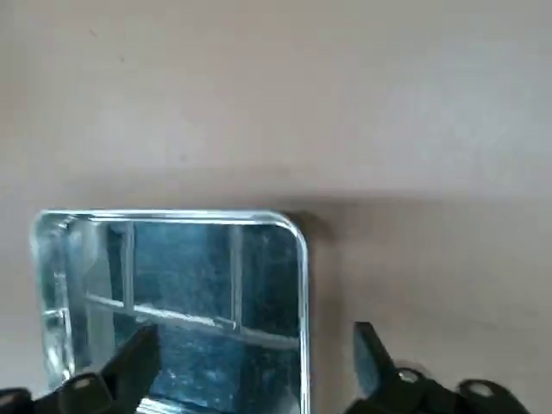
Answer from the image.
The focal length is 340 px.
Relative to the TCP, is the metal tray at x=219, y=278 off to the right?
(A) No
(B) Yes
A
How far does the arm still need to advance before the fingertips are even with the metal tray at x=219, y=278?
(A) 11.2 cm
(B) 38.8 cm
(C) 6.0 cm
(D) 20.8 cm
A
